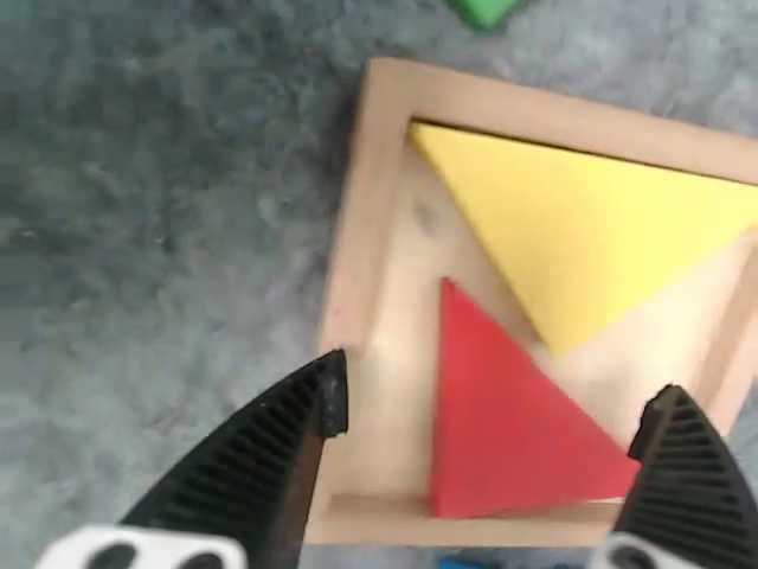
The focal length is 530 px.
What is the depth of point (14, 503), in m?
0.137
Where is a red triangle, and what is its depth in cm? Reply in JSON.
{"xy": [516, 447], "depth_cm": 14.7}
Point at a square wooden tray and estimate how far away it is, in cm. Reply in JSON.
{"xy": [404, 236], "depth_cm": 12.8}
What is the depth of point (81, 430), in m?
0.133
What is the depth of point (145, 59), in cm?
10.9
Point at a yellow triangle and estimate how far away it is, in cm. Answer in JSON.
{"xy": [585, 231], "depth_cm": 13.2}
